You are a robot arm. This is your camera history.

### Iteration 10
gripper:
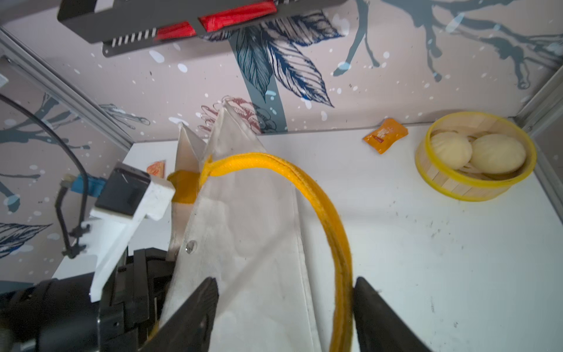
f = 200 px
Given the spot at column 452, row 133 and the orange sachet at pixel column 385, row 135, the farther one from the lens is the orange sachet at pixel column 385, row 135.
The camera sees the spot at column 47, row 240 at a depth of 0.552 m.
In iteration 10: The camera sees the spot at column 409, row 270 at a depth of 0.354 m.

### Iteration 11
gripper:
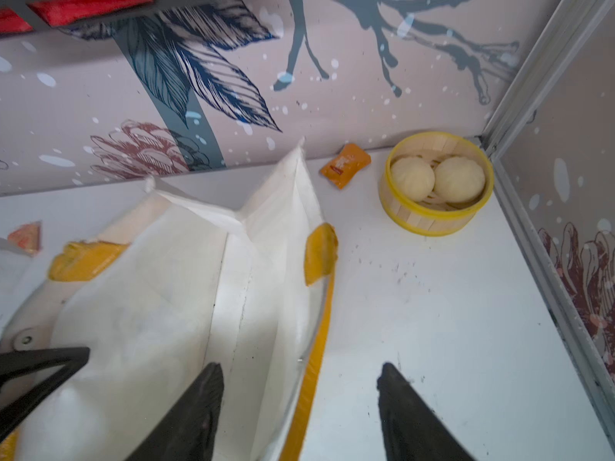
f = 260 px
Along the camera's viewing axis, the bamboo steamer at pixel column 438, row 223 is 0.421 m out.
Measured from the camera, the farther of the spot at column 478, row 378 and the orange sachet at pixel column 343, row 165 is the orange sachet at pixel column 343, row 165.
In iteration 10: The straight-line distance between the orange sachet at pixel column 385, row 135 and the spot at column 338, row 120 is 0.141 m.
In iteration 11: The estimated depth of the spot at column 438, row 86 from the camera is 0.496 m.

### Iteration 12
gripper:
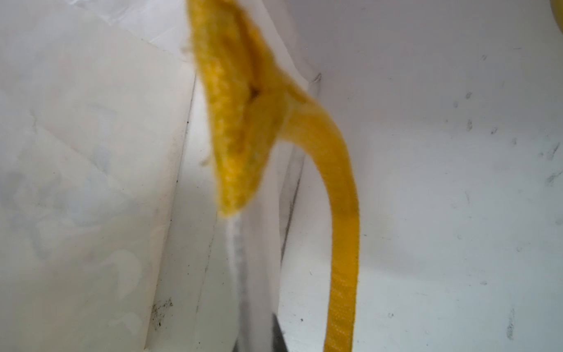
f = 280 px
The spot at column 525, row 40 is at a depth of 0.253 m.
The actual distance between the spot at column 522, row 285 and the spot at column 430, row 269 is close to 0.063 m.

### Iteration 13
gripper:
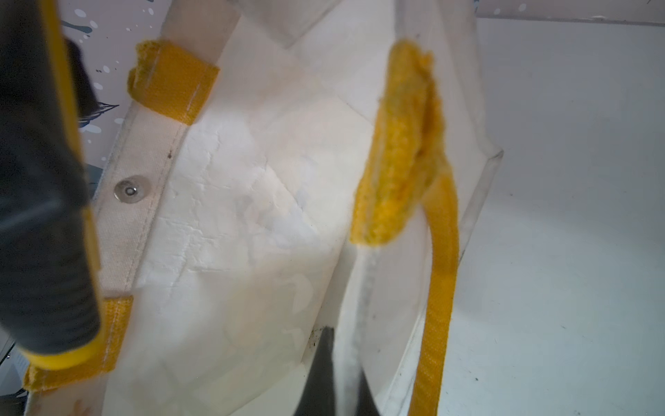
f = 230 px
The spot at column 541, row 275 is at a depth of 0.236 m.

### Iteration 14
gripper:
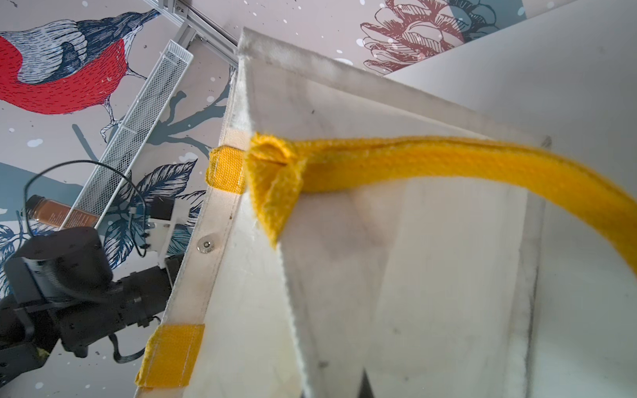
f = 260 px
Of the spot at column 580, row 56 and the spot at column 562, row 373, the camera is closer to the spot at column 562, row 373.
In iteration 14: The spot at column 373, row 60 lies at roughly 0.567 m from the camera.

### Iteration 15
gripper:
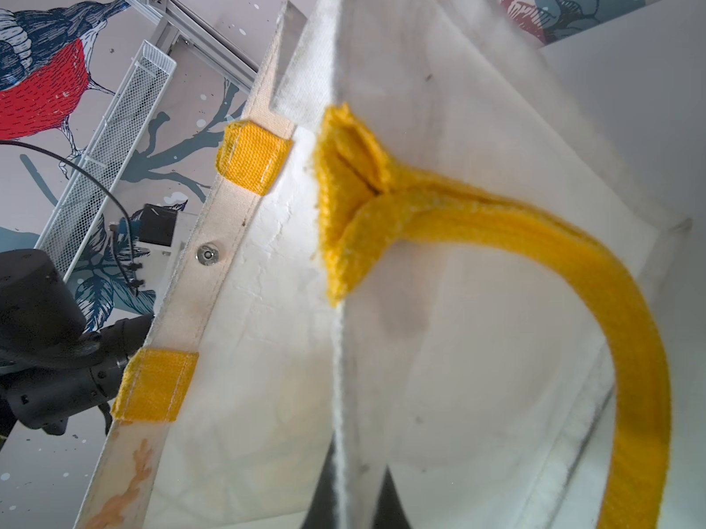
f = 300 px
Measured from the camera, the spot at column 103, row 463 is 0.172 m away.
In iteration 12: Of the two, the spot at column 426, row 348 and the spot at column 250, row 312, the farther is the spot at column 426, row 348.
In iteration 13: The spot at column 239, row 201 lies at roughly 0.233 m from the camera.
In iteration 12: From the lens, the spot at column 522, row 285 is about 0.236 m away.
